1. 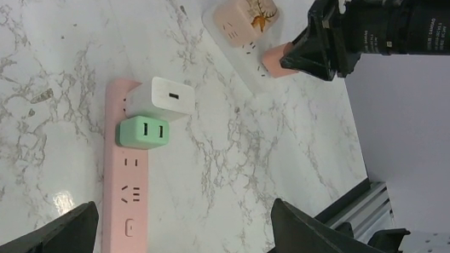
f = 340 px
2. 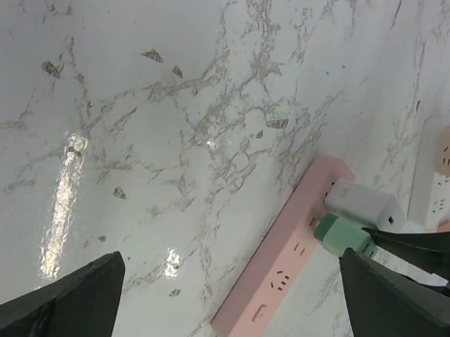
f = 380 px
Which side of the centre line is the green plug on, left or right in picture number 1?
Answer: left
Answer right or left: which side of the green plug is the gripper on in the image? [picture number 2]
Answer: left
